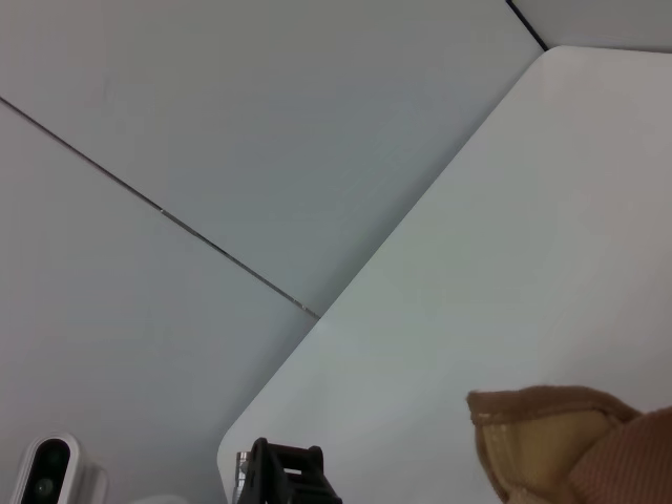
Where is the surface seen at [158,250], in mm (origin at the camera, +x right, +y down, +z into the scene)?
(-192, -3, 662)

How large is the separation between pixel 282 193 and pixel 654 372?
41.0 cm

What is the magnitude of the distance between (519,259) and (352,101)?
0.835 ft

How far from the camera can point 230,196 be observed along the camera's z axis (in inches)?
26.36

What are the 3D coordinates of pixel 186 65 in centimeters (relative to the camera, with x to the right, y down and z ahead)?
(-14.9, -17.9, 60.8)

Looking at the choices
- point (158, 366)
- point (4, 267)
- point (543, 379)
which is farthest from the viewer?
point (158, 366)

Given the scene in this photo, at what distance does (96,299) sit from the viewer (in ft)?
2.156

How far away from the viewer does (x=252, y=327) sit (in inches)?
28.79

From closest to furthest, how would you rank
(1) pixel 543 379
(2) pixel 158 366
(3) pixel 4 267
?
(1) pixel 543 379
(3) pixel 4 267
(2) pixel 158 366

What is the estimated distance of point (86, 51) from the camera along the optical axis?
0.575 meters

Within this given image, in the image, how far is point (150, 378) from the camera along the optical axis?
70.8 cm

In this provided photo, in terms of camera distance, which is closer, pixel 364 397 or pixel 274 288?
pixel 364 397

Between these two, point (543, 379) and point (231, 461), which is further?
point (231, 461)

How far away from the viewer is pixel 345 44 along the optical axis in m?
0.652

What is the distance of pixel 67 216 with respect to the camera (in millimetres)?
620

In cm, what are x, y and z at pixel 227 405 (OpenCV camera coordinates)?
(-13.7, 18.0, 75.4)

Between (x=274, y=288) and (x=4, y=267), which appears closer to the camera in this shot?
(x=4, y=267)

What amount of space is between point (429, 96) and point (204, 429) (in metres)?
0.465

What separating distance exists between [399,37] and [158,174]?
0.939ft

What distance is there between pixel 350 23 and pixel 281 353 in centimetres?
37.7

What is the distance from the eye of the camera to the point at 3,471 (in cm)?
68.1

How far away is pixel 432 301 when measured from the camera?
600mm

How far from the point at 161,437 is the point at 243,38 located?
0.451m
